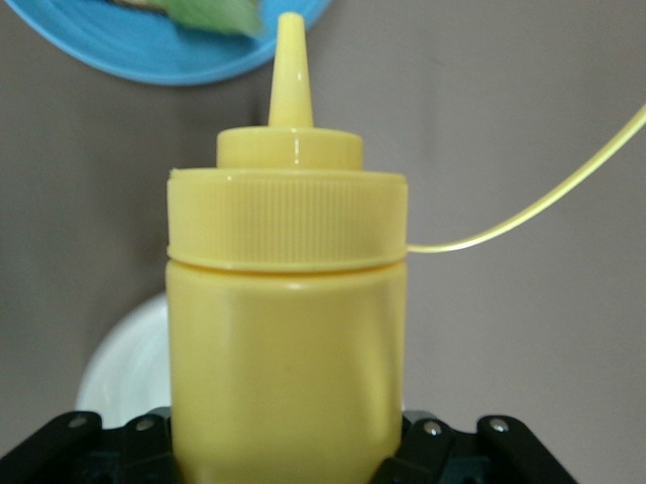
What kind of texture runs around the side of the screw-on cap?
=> It has fine vertical ridges running around it.
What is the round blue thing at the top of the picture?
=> A plate
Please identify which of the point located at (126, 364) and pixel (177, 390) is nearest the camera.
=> pixel (177, 390)
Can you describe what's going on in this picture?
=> A yellow squeeze bottle with a pointed nozzle stands between the black jaws of a gripper, with a thin yellow strap trailing off to the right. Behind it is a plain grey surface with part of a blue plate holding something green and leafy, and a round white object partly hidden behind the bottle.
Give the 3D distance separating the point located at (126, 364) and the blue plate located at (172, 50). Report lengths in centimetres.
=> 18.9
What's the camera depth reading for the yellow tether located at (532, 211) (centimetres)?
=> 26.0
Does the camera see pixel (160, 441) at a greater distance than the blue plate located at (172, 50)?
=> no
